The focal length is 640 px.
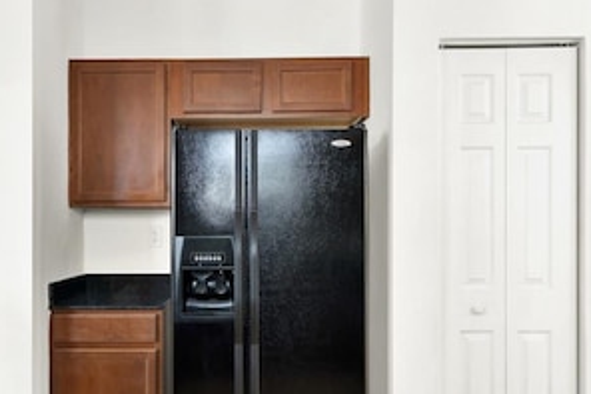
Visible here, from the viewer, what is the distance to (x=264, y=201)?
2878 millimetres

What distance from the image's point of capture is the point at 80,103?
336cm

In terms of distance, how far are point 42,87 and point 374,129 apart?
5.34 feet

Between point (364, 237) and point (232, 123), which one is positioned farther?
point (232, 123)

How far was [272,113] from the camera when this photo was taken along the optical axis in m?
3.48

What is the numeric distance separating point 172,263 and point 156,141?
2.67 feet

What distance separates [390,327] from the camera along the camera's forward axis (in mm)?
2862

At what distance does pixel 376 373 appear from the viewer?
323 cm

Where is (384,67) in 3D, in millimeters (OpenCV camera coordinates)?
(401, -598, 3080)

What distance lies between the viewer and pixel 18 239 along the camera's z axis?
108 inches

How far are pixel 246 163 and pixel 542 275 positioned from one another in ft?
4.58

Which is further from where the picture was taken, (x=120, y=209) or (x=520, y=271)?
(x=120, y=209)

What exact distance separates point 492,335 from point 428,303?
13.4 inches

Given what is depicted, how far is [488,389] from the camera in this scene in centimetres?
291

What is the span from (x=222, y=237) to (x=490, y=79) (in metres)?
1.37

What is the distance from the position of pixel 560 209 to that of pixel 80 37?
2.68m

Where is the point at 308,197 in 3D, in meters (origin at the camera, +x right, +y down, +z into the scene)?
(0.05, 0.00, 2.90)

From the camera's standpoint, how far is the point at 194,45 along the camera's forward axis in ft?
12.4

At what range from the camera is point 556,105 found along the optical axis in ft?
9.73

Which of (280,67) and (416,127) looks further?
(280,67)

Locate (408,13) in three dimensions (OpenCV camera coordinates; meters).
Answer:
(0.47, -0.79, 2.88)
